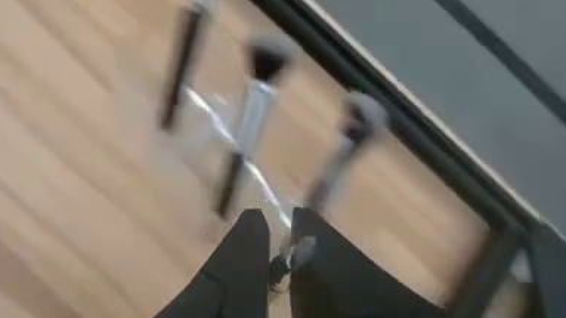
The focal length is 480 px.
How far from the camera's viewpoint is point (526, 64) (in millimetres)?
1622

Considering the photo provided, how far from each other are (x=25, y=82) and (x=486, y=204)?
347mm

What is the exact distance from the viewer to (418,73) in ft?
4.834

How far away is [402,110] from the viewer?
37.9 cm

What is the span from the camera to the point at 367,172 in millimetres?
376

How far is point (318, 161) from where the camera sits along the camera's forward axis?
0.364 metres

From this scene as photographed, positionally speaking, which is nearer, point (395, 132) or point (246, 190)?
point (246, 190)

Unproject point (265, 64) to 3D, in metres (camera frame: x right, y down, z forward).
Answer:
(-0.010, -0.051, 0.256)

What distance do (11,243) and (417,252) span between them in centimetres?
28.5

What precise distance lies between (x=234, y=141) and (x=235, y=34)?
85 mm

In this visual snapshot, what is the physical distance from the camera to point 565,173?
1569 millimetres

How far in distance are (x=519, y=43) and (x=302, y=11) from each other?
1489 millimetres

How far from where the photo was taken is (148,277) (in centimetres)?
30.4

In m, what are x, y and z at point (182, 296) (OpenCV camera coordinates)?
(-0.014, 0.019, 0.065)

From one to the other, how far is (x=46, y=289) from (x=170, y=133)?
0.128 meters

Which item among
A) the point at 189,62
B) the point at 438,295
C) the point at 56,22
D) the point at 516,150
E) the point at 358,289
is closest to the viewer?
the point at 358,289

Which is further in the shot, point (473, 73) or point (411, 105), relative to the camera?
point (473, 73)

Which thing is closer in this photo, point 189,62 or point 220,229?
point 189,62

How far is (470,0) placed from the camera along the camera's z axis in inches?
63.40

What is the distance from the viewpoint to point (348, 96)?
384mm

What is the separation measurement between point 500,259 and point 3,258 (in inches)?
13.42

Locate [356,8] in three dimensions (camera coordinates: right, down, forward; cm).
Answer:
(21.5, -44.9, 144.8)

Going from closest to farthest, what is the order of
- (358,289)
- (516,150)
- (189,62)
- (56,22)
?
(358,289), (189,62), (56,22), (516,150)
